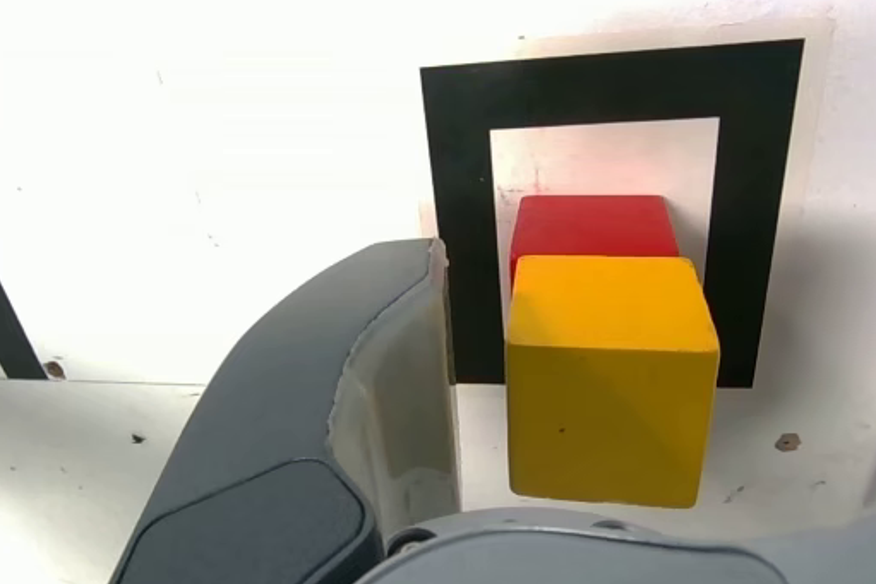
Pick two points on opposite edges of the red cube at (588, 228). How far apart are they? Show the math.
True size ~ 4.2 cm
Opposite edges: (513, 240), (668, 216)
Size in the image = sqrt((668 - 513)**2 + (240 - 216)**2) = 157 px
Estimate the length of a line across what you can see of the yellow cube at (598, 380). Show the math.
True size ~ 3.9 cm
Opposite edges: (507, 379), (713, 382)
Size in the image = sqrt((713 - 507)**2 + (382 - 379)**2) = 206 px
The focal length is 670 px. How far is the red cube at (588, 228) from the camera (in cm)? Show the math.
Distance from the camera = focal length * true size / size in the image = 670 * 4.2 / 157 = 17.9 cm
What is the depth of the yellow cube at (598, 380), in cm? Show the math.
Distance from the camera = focal length * true size / size in the image = 670 * 3.9 / 206 = 12.7 cm
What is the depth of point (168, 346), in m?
0.250
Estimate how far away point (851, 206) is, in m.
0.182
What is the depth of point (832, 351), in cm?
20.4
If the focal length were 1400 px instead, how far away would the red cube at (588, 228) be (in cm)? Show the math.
Distance from the camera = focal length * true size / size in the image = 1400 * 4.2 / 157 = 37.5 cm
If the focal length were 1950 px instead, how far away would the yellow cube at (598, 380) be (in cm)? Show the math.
Distance from the camera = focal length * true size / size in the image = 1950 * 3.9 / 206 = 36.9 cm
